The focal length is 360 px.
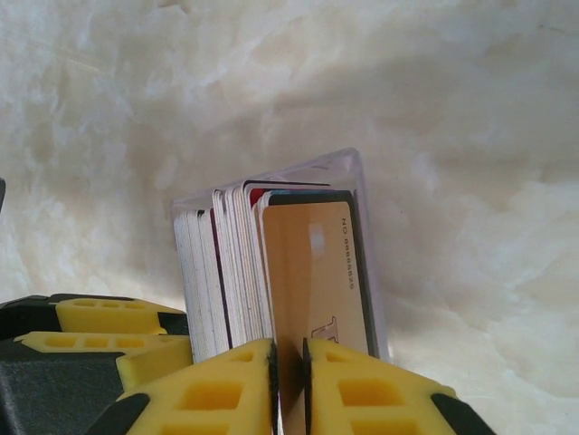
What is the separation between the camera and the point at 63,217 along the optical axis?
0.292 m

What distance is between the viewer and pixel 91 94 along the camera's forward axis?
0.869ft

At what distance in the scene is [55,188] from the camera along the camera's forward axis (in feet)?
0.971

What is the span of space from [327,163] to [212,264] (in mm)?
77

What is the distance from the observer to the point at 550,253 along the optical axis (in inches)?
5.24

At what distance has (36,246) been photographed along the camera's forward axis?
0.316 metres

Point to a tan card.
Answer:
[316, 271]

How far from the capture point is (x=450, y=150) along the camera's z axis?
0.148m

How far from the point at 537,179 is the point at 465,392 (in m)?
0.092

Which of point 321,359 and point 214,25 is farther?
point 214,25

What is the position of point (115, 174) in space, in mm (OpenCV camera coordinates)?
(-126, -34, 256)

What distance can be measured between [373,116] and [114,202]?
7.66 inches

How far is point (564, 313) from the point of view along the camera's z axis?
0.132 metres

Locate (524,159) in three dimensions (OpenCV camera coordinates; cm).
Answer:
(9.0, -2.4, 13.6)

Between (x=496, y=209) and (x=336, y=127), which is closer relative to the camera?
(x=496, y=209)

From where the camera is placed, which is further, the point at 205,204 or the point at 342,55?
the point at 342,55

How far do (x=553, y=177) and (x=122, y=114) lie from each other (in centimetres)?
25.3

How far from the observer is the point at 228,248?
0.403ft
